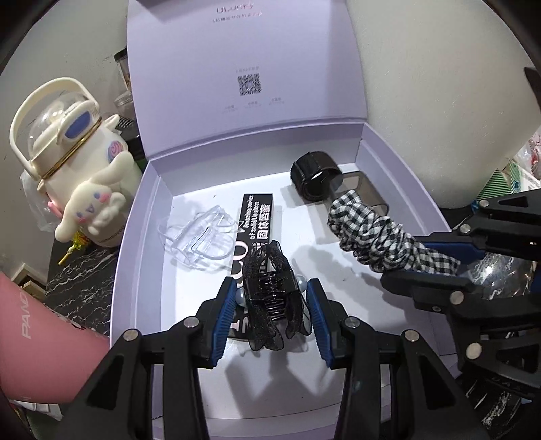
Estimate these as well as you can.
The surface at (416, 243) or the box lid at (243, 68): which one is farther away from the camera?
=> The box lid at (243, 68).
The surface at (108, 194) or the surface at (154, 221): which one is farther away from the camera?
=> The surface at (154, 221).
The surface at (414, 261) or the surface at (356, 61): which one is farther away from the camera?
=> The surface at (356, 61).
